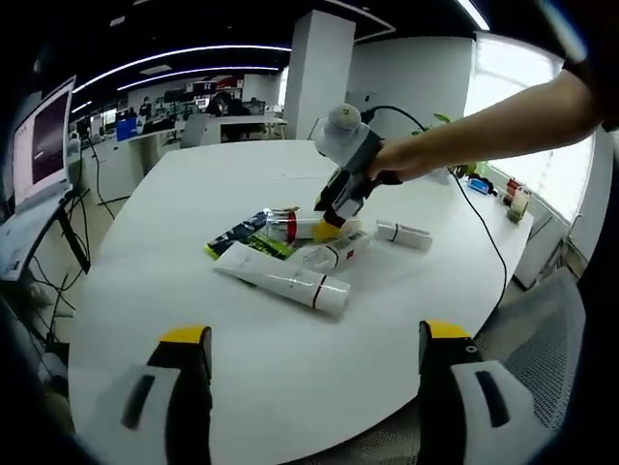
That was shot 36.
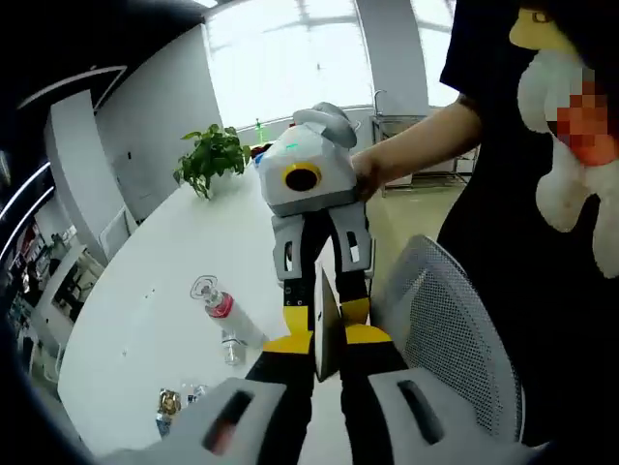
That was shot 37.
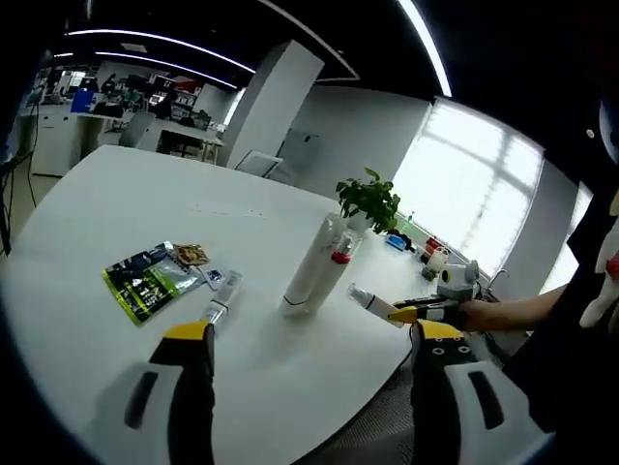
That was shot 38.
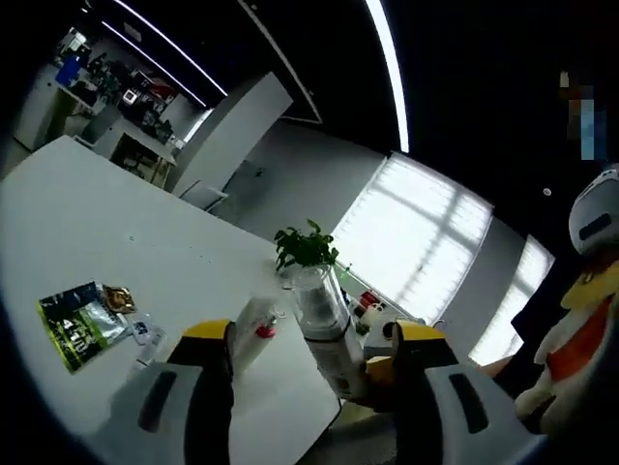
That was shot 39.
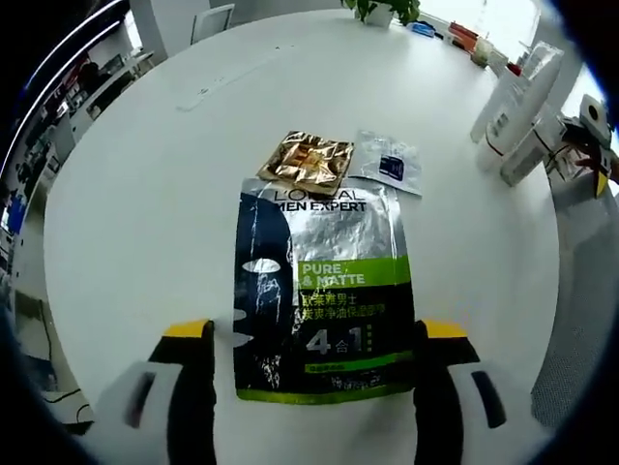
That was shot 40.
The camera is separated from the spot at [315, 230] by 137mm.
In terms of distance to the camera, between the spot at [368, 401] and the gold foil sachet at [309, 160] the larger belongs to the gold foil sachet at [309, 160].
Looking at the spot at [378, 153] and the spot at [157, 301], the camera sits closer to the spot at [157, 301].
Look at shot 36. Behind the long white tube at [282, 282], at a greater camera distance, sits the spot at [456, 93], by 1405mm.
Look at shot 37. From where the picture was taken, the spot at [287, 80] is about 1801mm away.
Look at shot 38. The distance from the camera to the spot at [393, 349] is 354mm.
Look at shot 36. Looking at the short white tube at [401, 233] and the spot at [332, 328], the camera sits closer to the spot at [332, 328].
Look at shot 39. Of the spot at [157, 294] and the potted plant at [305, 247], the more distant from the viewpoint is the potted plant at [305, 247].
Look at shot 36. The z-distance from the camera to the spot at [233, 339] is 192mm.
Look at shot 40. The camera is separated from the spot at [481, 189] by 159mm.
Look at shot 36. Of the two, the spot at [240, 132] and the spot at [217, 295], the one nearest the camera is the spot at [217, 295].
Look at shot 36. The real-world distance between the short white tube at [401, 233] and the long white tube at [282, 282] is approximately 246mm.
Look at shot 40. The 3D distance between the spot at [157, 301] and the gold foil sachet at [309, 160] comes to 171mm.
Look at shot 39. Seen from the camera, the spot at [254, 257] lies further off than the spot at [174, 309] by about 732mm.
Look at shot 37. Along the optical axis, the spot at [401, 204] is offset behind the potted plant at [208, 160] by 1161mm.
